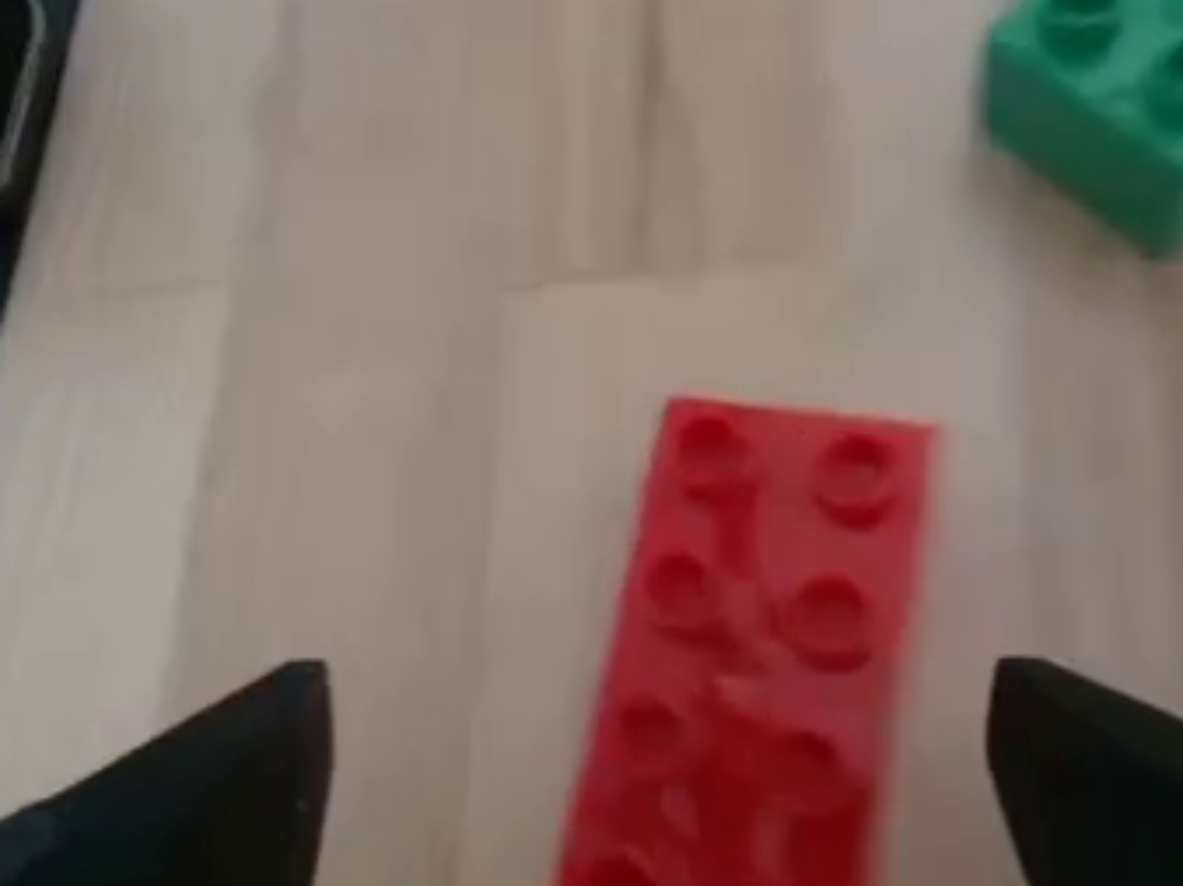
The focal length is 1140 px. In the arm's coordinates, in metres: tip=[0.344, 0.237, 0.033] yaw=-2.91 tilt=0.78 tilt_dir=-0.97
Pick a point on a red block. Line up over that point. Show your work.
Red block: pixel (757, 709)
Going straight down, the gripper lands at: (673, 717)
Offset right in the picture ≈ 0.008 m
Offset up in the picture ≈ 0.000 m
Picture right, in the arm's axes = (cos(yaw), sin(yaw)) = (cos(-2.91), sin(-2.91)) = (-0.973, -0.230)
Picture up, in the arm's axes = (-sin(yaw), cos(yaw)) = (0.230, -0.973)
Move = offset right × picture right + offset up × picture up = 0.008 × (-0.973, -0.230) + 0.000 × (0.230, -0.973) = (-0.008, -0.002) m
Goal = tip + move = (0.344, 0.237) + (-0.008, -0.002) = (0.336, 0.235) m
Distance to move = √((-0.008)² + (-0.002)²) = 0.008 m
Lined up to begin with (within 0.02 m)? 0.008 < 0.02, so yes
